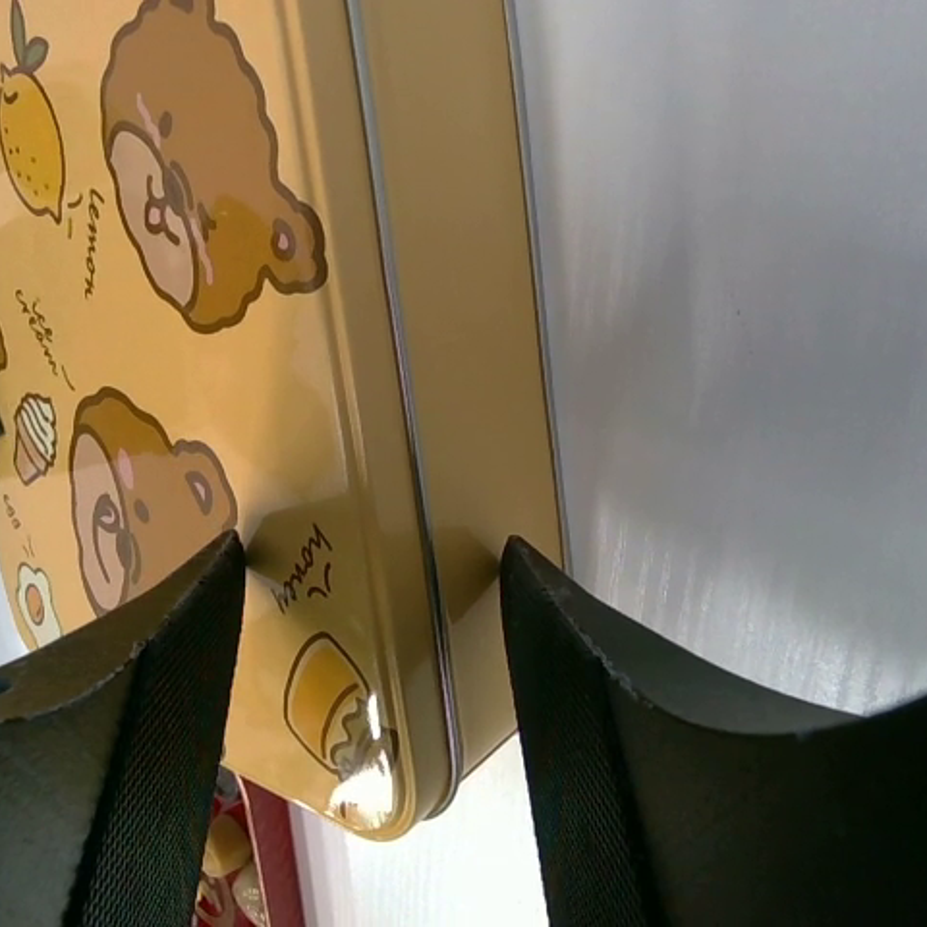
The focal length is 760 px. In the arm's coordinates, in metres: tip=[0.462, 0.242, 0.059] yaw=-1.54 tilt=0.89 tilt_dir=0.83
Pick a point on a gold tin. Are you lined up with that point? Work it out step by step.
Gold tin: pixel (223, 240)
Spot straight below the gripper: (372, 554)
Gap right in the image ≈ -0.016 m
Gap up in the image ≈ 0.060 m
Image right, in the arm's axes = (cos(yaw), sin(yaw)) = (cos(-1.54), sin(-1.54)) = (0.031, -1.000)
Image up, in the arm's axes = (-sin(yaw), cos(yaw)) = (1.000, 0.031)
Move = gap right * image right + gap up * image up = -0.016 * (0.031, -1.000) + 0.060 * (1.000, 0.031) = (0.060, 0.018) m
New position = tip + move = (0.462, 0.242) + (0.060, 0.018) = (0.522, 0.260) m
Length of the move = sqrt(0.060^2 + 0.018^2) = 0.063 m
Lined up (within 0.02 m)? 0.063 >= 0.02, so no
